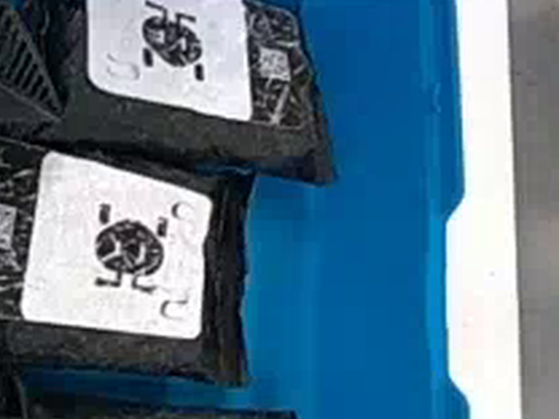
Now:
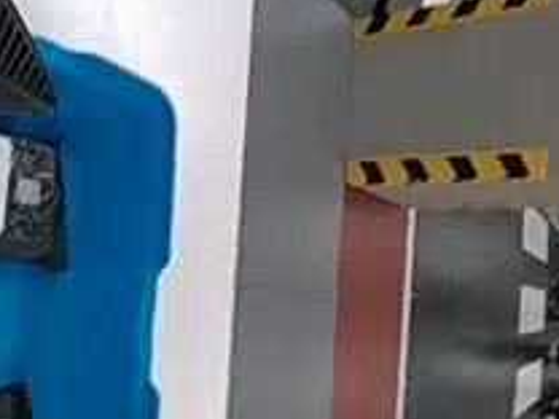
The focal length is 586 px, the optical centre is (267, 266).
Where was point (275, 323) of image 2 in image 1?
hidden
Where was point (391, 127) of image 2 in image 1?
out of view
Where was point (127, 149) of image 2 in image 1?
[384, 48]
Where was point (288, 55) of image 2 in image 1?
hidden
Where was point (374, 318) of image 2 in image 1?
out of view
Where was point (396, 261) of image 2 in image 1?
out of view
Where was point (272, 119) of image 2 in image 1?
hidden
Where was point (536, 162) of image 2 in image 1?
out of view
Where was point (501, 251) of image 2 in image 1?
out of view
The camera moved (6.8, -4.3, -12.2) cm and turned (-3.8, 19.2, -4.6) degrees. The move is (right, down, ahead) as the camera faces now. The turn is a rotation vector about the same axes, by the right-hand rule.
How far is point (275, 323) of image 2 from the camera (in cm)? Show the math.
Match in image 1: hidden, so can't triangulate
Depth ≈ 208.5 cm
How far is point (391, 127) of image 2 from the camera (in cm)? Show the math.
Match in image 1: out of view, so can't triangulate
Depth ≈ 241.5 cm
